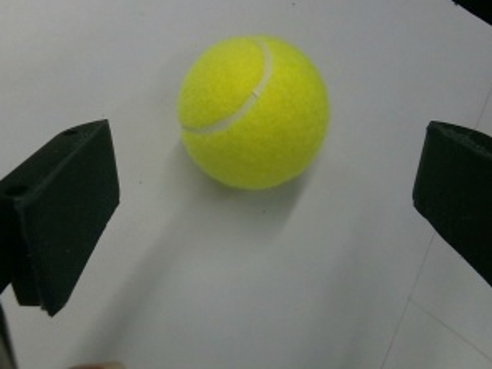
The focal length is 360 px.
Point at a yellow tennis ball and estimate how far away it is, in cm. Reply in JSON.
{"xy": [254, 111], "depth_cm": 13.1}
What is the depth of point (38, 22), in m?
0.20
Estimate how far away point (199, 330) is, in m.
0.15
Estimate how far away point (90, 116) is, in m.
0.18
